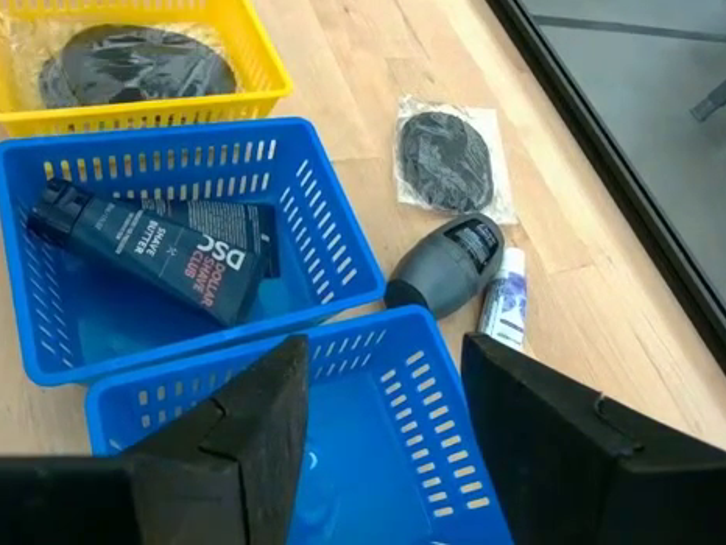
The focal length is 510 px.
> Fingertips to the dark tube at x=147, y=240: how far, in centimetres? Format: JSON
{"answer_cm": 15.0}
